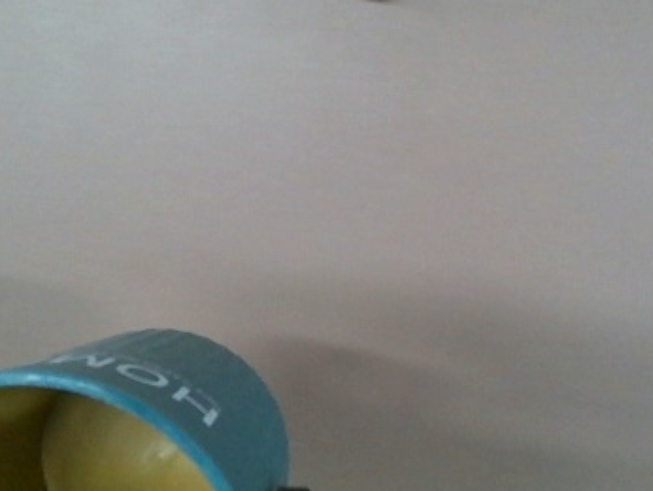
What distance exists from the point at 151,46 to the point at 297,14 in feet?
0.207

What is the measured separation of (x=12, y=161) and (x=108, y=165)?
0.141 feet

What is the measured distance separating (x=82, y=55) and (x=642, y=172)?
245 mm

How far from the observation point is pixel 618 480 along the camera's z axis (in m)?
0.331

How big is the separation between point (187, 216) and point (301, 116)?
66 mm

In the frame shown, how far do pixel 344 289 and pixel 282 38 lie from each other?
11.1 cm

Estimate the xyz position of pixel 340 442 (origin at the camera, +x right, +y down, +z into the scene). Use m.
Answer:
(0.006, 0.090, 0.332)

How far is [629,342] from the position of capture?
0.323m

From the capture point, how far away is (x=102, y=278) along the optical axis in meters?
0.324

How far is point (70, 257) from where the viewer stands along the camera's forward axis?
1.061ft

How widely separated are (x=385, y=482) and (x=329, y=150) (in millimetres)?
153

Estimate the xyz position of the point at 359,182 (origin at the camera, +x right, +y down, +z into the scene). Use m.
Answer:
(0.014, -0.027, 0.317)

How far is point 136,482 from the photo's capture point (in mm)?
201

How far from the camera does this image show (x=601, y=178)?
1.031ft

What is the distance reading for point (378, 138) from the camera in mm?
314

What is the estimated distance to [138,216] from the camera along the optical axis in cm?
32.0

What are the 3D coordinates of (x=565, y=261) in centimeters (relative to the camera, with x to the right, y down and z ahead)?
(10.4, 0.7, 31.9)

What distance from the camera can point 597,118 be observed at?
0.311 m
